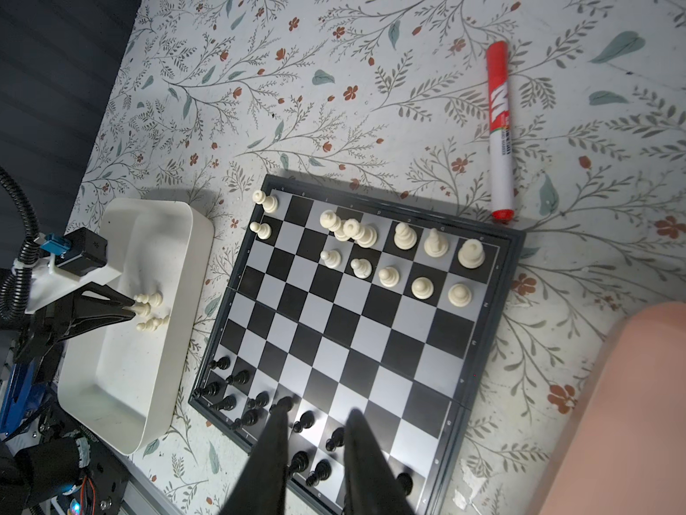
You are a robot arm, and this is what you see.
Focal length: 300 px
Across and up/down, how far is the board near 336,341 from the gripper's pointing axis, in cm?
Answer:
The alignment correction needed for the board near 336,341 in the gripper's frame is 1.9 cm right and 9.1 cm down.
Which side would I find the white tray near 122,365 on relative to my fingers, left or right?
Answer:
I'm going with left.
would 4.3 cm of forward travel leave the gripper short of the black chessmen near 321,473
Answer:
Yes.
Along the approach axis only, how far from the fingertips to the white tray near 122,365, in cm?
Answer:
Something like 24.2 cm.
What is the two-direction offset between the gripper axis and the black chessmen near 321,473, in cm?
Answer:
Aligning the claw with the black chessmen near 321,473 in gripper coordinates takes 0.5 cm right and 16.4 cm down.
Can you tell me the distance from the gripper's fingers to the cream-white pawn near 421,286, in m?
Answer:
Around 0.158 m to the cream-white pawn near 421,286.
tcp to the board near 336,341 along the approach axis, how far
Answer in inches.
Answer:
Approximately 5.5 in.
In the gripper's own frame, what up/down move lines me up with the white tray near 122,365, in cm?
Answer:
In gripper coordinates, the vertical correction needed to align with the white tray near 122,365 is 22.0 cm down.
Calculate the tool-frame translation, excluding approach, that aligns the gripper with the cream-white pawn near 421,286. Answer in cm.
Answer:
It's 8.2 cm right and 3.4 cm down in the gripper's frame.
